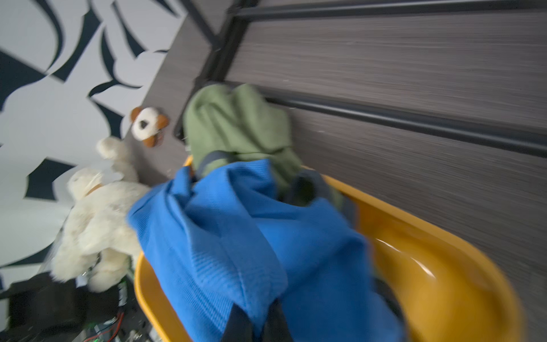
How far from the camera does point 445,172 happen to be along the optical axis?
0.216 meters

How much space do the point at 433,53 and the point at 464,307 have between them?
0.273 meters

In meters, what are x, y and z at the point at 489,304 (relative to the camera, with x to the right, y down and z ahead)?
(0.163, 0.089, 0.138)

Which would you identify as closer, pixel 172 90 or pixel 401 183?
pixel 401 183

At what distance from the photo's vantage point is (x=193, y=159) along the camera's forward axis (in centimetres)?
24.0

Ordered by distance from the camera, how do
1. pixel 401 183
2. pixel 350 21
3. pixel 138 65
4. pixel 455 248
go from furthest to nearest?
pixel 138 65, pixel 350 21, pixel 401 183, pixel 455 248

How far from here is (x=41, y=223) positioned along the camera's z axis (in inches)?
18.77

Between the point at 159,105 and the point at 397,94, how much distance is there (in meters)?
0.489

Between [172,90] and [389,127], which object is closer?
[389,127]

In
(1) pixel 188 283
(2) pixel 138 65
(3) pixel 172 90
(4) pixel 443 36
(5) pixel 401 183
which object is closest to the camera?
(1) pixel 188 283

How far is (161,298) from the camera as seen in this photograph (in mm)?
269

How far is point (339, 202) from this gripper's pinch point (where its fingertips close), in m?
0.110

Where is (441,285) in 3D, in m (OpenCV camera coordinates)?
(0.171, 0.101, 0.183)

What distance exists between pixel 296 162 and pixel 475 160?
0.195m

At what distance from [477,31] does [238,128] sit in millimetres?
318

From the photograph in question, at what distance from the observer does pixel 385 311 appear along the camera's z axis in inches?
5.40

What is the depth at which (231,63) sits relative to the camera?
0.400 m

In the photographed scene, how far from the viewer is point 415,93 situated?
0.249 m

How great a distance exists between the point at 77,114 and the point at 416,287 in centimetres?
71.2

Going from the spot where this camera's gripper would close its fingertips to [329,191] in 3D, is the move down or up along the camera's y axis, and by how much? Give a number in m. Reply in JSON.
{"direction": "up", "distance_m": 0.035}

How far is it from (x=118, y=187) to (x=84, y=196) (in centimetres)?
7.2

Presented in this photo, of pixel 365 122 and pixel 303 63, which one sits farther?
pixel 303 63

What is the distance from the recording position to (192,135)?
223mm

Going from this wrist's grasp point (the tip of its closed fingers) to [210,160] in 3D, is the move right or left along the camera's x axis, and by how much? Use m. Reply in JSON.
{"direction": "left", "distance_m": 0.060}

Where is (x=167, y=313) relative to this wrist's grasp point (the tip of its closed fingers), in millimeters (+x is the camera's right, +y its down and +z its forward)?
(-128, 123, 157)

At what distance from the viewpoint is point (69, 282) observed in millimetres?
282

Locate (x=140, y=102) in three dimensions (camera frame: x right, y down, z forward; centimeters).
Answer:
(-36.6, -19.4, 56.9)
